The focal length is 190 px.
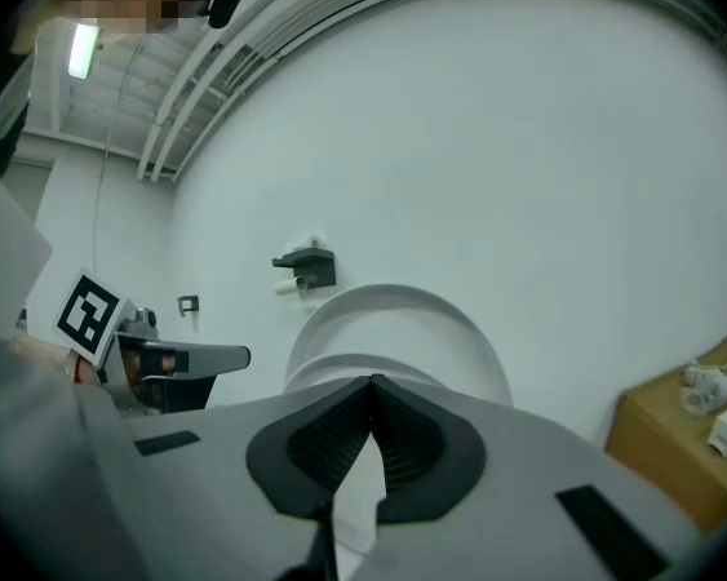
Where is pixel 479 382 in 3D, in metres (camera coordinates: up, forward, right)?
(-0.117, 0.212, 0.144)

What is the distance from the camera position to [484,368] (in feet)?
0.680

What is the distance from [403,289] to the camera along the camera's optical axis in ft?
0.868

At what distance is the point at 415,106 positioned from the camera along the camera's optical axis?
0.427 m

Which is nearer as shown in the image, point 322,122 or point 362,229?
point 362,229

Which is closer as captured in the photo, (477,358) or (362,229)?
(477,358)

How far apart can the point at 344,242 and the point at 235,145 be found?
1081 millimetres

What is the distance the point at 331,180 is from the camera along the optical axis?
0.560 m

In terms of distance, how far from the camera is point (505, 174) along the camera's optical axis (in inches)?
13.53

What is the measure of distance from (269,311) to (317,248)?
36.2 cm

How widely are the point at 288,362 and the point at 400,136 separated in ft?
2.013

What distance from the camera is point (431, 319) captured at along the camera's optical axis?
0.851ft

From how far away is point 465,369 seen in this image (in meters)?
0.226

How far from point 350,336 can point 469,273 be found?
0.944ft

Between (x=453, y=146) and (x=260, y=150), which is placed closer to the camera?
(x=453, y=146)

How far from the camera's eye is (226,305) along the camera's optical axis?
0.857m

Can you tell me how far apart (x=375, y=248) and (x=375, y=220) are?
0.077 metres

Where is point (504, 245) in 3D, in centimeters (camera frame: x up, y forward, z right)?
(9.4, 35.8, 30.2)

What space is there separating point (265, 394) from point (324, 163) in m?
0.921

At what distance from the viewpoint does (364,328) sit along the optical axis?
30.5 centimetres

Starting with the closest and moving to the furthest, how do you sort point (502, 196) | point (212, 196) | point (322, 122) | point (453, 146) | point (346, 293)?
point (346, 293)
point (502, 196)
point (453, 146)
point (322, 122)
point (212, 196)

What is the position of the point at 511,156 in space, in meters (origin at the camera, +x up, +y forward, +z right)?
(0.310, 0.331, 0.346)

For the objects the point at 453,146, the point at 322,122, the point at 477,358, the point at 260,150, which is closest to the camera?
the point at 477,358
